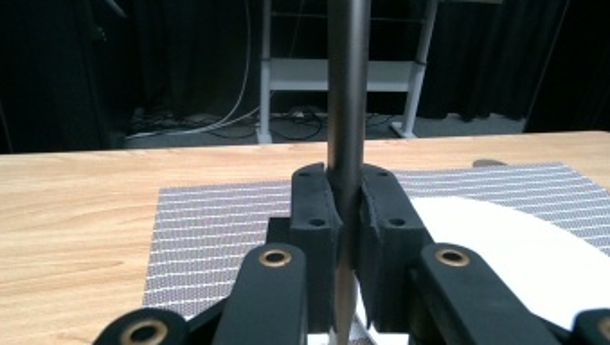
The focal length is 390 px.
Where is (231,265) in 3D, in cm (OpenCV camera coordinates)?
(-5.3, 6.7, 27.9)

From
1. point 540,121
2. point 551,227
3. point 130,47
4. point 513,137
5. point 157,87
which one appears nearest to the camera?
point 551,227

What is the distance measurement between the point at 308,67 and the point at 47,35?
3.270 ft

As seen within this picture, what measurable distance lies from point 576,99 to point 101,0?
5.160 feet

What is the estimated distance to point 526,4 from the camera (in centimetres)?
205.9

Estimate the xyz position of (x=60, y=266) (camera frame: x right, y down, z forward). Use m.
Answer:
(-0.169, 0.065, 0.266)

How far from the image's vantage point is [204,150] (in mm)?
427

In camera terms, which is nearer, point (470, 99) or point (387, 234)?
point (387, 234)

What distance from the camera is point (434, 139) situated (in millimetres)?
494

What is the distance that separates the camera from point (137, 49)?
178.4cm

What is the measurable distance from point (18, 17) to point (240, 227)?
3.811 feet

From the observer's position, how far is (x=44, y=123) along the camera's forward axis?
48.08 inches

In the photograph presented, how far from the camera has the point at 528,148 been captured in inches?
19.33

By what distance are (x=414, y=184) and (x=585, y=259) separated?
0.501 ft

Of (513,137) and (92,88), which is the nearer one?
(513,137)

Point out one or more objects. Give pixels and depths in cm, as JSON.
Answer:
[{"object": "dark handle", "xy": [348, 69], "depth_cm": 8.9}]

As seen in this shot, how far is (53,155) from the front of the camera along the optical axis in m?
0.40

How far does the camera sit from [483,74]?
7.213 feet
